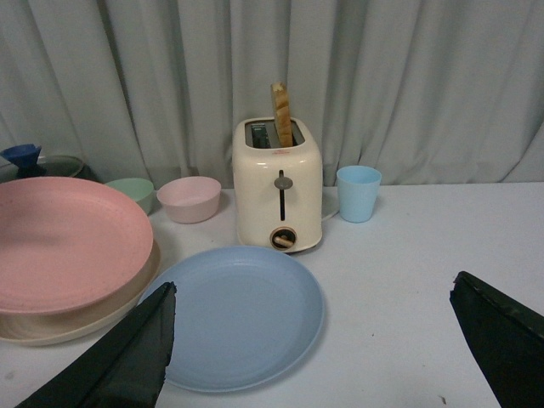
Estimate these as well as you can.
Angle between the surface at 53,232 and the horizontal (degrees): 29
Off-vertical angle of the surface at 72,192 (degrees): 38
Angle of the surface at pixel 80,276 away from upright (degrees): 79
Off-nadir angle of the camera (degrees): 60
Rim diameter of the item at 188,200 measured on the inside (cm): 10.8
